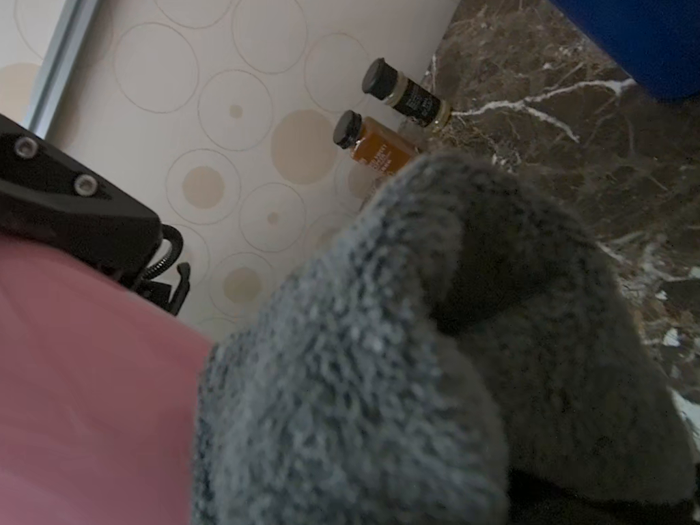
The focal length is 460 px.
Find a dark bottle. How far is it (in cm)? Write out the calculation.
Position in the image: (384, 84)
Edges: (367, 71), (449, 119)
Size in pixels = sqrt((449 - 367)^2 + (119 - 71)^2) = 95 px
Physical size ≈ 11.4 cm
Depth = focal length * physical size / size in pixels = 460 * 11.4 / 95 = 55.2 cm
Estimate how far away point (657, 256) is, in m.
0.292
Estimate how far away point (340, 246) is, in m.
0.068
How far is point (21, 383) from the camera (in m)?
0.091
